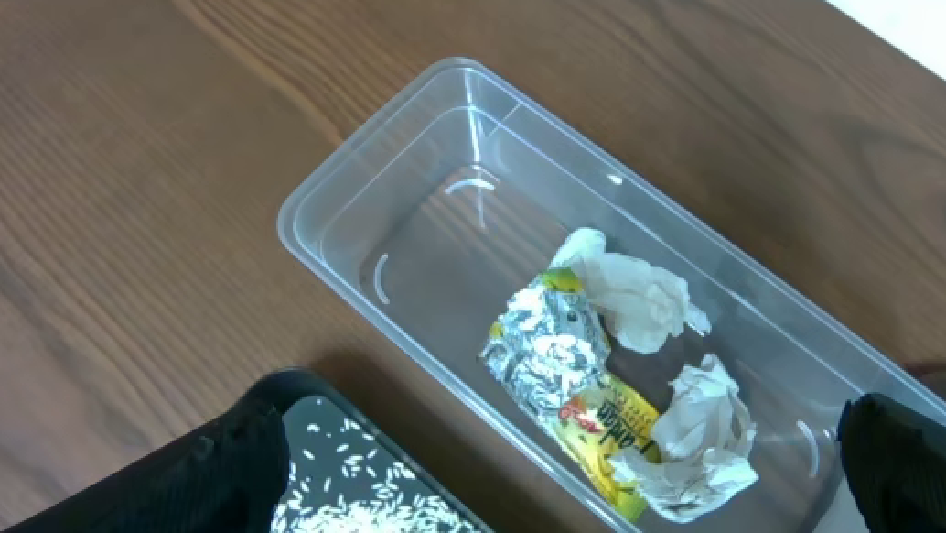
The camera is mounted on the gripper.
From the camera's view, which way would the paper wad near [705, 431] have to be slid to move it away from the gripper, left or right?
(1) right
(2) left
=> (1) right
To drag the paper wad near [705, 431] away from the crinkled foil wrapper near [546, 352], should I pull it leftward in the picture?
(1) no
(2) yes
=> (1) no
